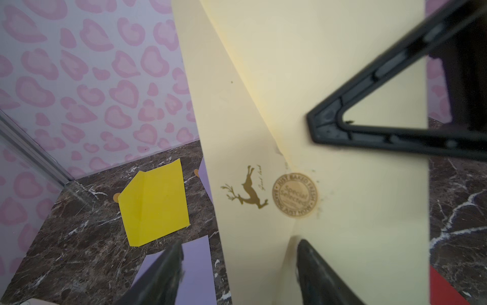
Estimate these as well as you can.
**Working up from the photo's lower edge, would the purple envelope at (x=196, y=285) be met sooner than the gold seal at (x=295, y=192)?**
Yes.

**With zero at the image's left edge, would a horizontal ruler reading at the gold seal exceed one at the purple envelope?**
Yes.

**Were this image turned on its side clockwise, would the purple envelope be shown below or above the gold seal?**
Above.

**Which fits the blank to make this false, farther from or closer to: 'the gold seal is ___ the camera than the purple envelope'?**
Farther from.

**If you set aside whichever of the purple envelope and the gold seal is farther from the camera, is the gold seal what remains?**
Yes.

